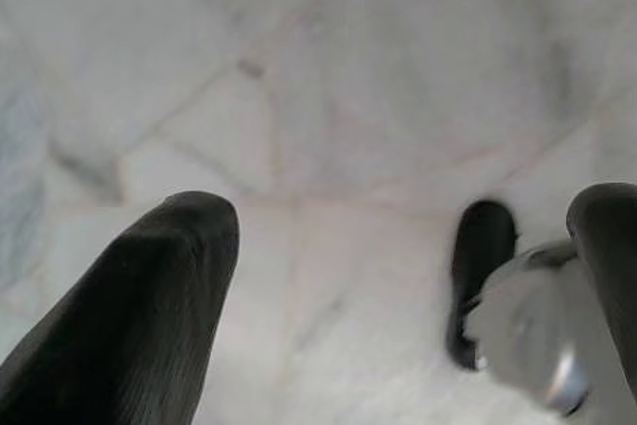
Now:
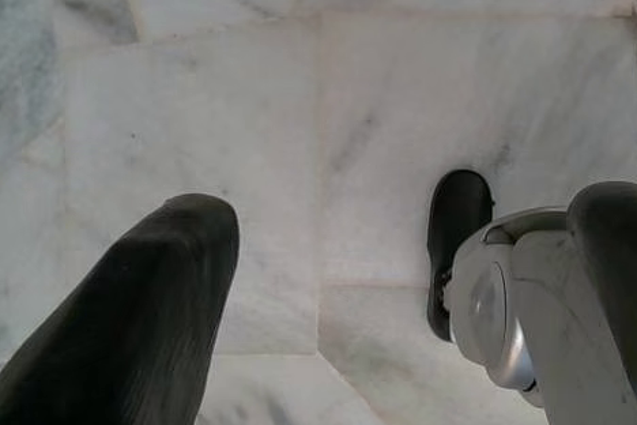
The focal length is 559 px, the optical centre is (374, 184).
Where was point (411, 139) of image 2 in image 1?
[376, 328]
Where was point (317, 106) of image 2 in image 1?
[288, 286]
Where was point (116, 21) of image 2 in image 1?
[104, 182]
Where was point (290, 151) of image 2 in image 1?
[258, 326]
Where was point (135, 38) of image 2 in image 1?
[120, 200]
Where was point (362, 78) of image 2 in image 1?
[334, 264]
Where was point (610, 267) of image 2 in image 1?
on the gripper
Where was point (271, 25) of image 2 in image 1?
[251, 204]
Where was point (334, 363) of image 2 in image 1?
out of view
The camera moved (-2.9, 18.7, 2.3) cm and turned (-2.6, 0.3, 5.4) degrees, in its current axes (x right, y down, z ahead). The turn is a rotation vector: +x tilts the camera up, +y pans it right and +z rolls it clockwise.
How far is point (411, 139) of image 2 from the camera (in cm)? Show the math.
Match in image 1: (376, 328)
Lens distortion: small
Corrected for the turn = (376, 328) rotated by (2.6, -0.3, -5.4) degrees = (385, 301)
Disparity in y = 301 − 139 = 162 px
Pixels from centre = 301 − 184 = 117 px
Depth = (focal length × move down − pixels from centre × move ahead) / disparity = (559 × 18.7 − 117 × 2.3) / 162 = (10453.3 − 269.1) / 162 = 10184.2 / 162 = 62.9 cm
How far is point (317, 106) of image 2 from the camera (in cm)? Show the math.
Match in image 1: (288, 286)
Lens distortion: small
Corrected for the turn = (288, 286) rotated by (2.6, -0.3, -5.4) degrees = (294, 268)
Disparity in y = 268 − 106 = 162 px
Pixels from centre = 268 − 184 = 84 px
Depth = (focal length × move down − pixels from centre × move ahead) / disparity = (559 × 18.7 − 84 × 2.3) / 162 = (10453.3 − 193.2) / 162 = 10260.1 / 162 = 63.3 cm
